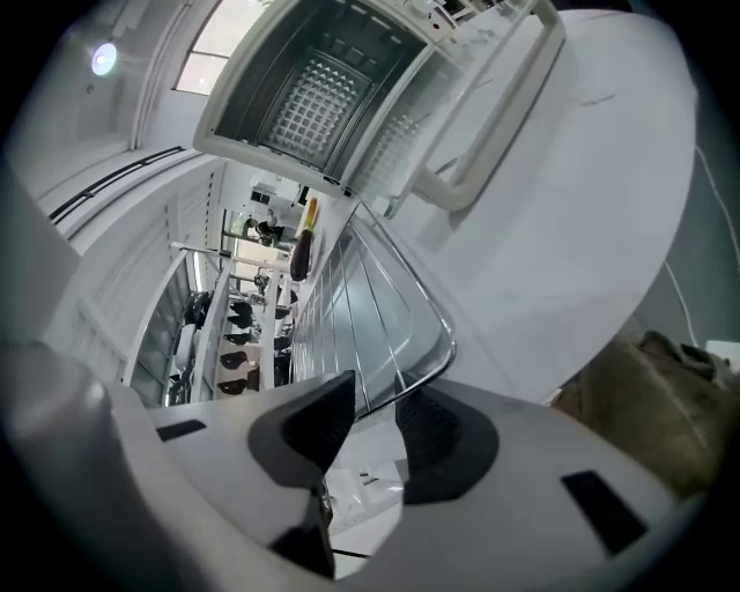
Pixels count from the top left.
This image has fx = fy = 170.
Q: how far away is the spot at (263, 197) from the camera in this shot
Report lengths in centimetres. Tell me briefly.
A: Roughly 334.1 centimeters.
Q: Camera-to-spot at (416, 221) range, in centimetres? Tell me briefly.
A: About 15.3 centimeters from the camera.
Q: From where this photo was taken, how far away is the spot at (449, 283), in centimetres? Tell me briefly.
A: Around 11.7 centimeters.
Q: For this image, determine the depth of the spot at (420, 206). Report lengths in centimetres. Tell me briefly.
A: About 15.3 centimeters from the camera.
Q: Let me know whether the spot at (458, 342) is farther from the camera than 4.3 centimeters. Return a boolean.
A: true
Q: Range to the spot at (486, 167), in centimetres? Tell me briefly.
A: 9.1 centimeters or so.
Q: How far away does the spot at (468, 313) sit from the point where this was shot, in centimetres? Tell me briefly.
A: Approximately 10.1 centimeters.
